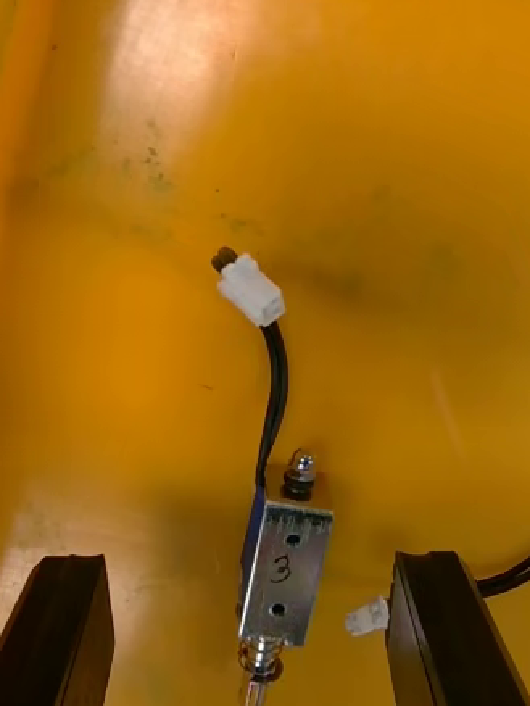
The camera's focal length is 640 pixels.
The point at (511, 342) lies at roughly 131 mm from the camera.
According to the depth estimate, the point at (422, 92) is 116 mm from the camera.
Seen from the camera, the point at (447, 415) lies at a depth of 136 mm.
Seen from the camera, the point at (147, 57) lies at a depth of 112 mm.
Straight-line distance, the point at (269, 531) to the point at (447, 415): 44 mm.
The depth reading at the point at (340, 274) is 126 mm.
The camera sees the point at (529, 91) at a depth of 116 mm.
